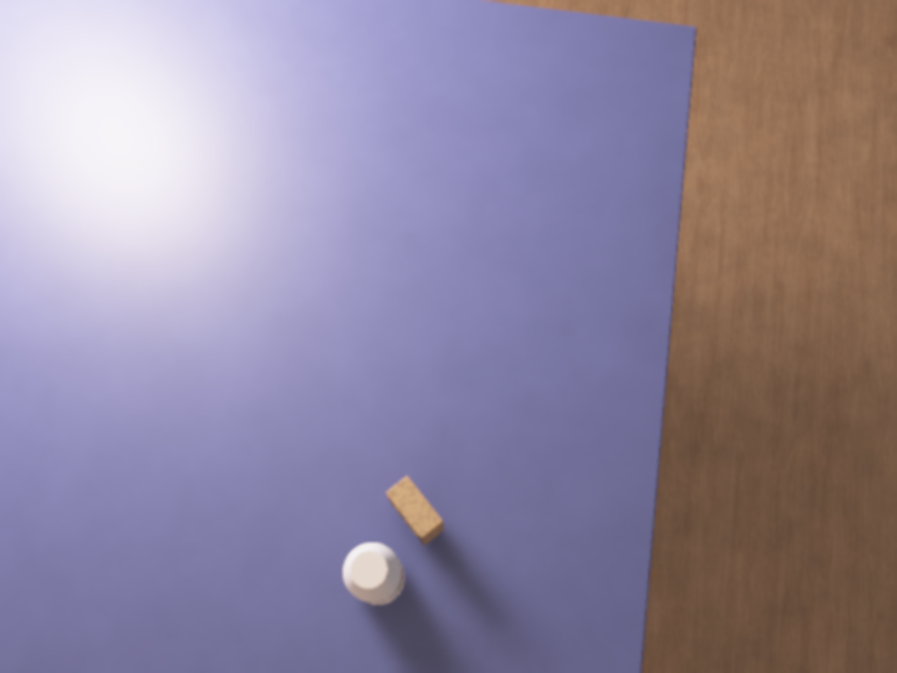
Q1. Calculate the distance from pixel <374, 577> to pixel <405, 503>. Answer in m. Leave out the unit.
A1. 0.079

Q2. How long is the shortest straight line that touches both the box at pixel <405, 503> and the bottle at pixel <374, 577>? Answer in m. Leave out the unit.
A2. 0.026

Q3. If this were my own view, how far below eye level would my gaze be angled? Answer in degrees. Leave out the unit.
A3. 73

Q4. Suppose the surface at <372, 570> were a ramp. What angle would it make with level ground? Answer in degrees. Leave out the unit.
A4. 0

